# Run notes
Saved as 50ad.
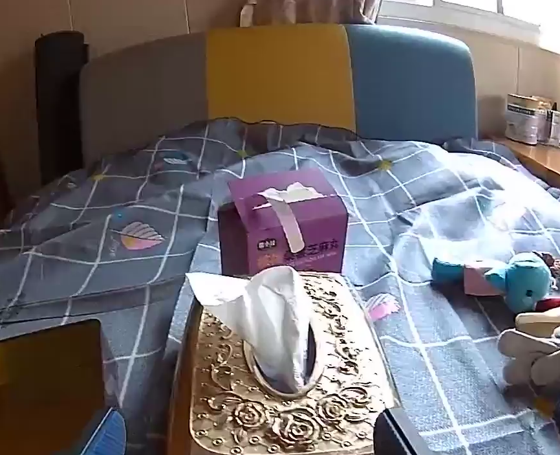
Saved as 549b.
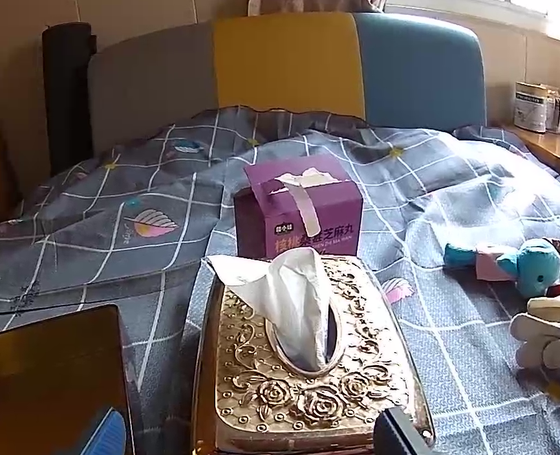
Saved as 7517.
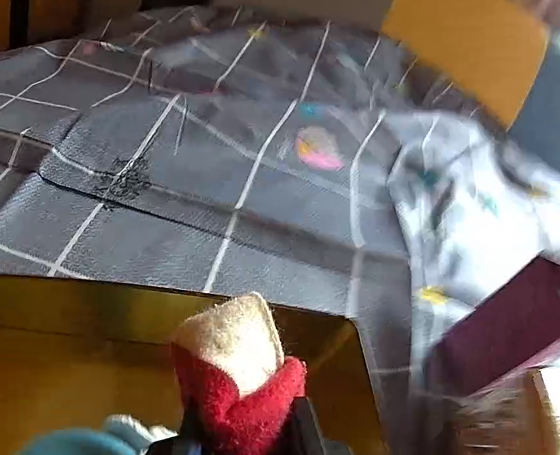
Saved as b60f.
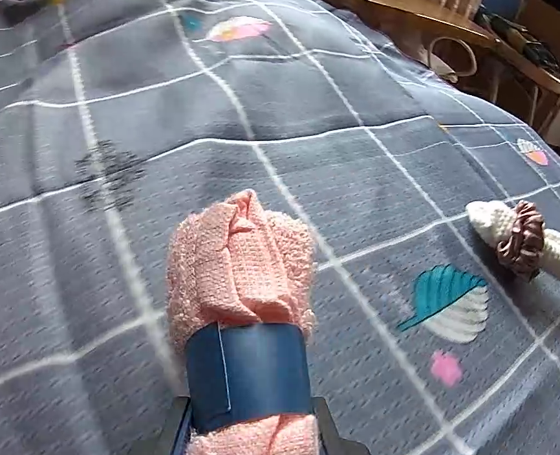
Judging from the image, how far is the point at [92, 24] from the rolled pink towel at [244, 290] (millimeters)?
398 mm
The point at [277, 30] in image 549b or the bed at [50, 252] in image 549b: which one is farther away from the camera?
the point at [277, 30] in image 549b
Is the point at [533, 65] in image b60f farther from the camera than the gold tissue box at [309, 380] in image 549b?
yes
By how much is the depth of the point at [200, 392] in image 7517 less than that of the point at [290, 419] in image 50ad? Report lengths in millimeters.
66 mm
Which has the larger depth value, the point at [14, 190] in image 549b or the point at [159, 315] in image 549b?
the point at [14, 190] in image 549b
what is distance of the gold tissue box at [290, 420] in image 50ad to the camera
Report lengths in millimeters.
166 mm
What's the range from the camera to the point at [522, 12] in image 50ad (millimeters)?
1226 mm
